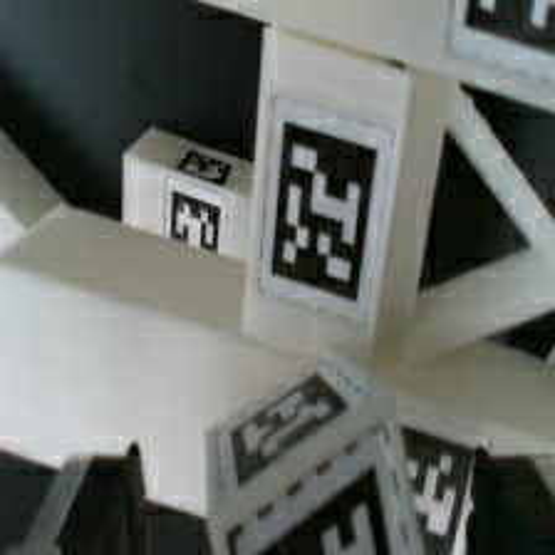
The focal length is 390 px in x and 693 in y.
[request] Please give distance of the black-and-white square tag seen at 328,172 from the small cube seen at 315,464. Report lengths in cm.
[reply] Best guess: 4 cm.
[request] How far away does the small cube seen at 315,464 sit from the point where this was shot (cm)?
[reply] Maybe 6 cm.
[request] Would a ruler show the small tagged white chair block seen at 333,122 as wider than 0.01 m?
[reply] yes
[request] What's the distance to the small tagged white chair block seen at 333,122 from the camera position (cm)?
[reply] It's 8 cm away.
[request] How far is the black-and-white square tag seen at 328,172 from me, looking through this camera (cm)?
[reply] Roughly 8 cm.
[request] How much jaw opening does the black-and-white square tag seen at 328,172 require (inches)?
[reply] The black-and-white square tag seen at 328,172: about 1 in.
